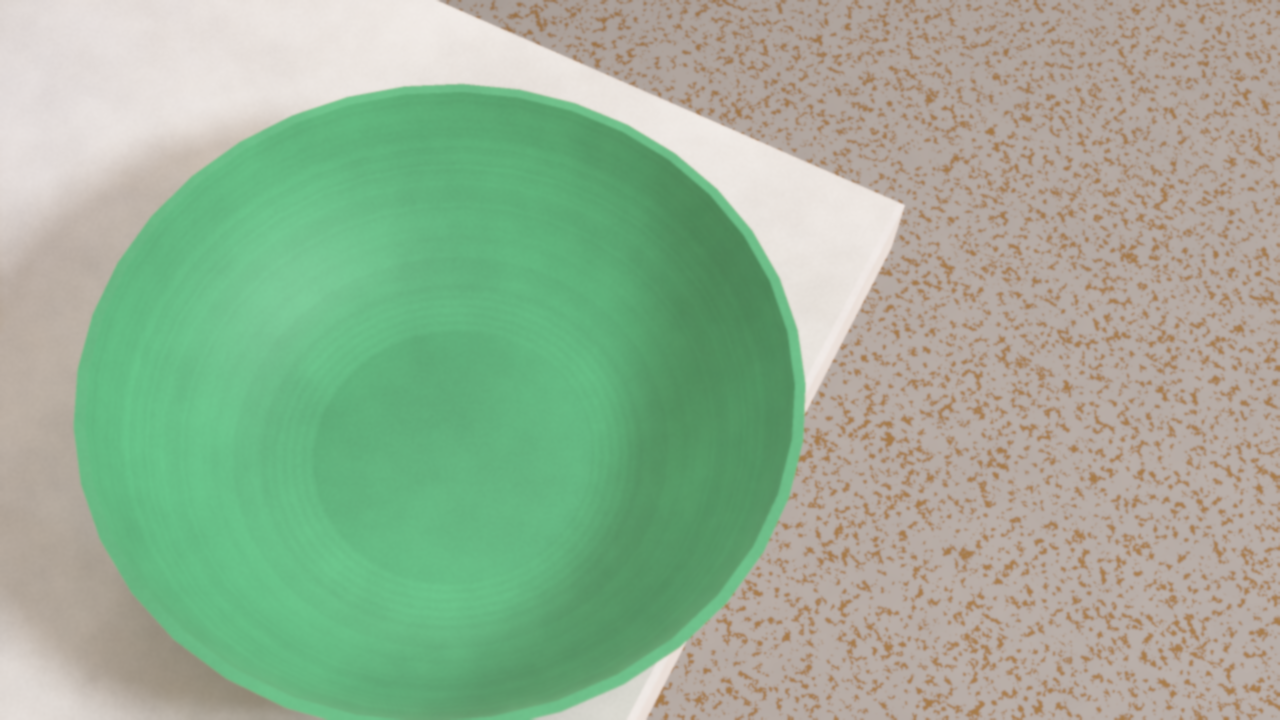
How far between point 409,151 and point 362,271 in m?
0.039

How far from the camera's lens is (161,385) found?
49.1 centimetres

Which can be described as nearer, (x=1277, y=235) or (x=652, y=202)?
(x=652, y=202)

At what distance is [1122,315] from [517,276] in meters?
1.126

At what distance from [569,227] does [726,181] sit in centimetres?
6.3

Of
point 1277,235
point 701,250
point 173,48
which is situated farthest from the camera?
point 1277,235

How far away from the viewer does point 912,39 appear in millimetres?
1695

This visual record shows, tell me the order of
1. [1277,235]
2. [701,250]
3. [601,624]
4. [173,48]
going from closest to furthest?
[601,624] < [701,250] < [173,48] < [1277,235]

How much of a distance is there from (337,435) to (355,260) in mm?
55

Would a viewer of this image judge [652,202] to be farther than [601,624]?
Yes

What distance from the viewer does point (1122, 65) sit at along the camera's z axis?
1691mm

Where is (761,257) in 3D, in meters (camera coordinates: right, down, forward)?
(0.034, -0.029, 0.492)

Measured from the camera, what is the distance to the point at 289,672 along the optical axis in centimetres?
44.9

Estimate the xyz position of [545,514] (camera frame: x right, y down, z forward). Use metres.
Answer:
(-0.027, 0.044, 0.504)

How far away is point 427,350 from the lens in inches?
20.75

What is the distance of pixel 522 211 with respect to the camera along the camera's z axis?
1.743ft

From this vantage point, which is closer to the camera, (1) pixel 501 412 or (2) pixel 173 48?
(1) pixel 501 412

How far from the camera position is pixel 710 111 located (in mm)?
1644

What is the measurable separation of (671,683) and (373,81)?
883 mm

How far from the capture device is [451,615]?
1.597 feet

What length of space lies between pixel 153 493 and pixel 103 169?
0.437 feet

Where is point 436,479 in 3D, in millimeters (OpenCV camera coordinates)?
(-59, 34, 507)

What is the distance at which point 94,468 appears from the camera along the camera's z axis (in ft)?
1.492
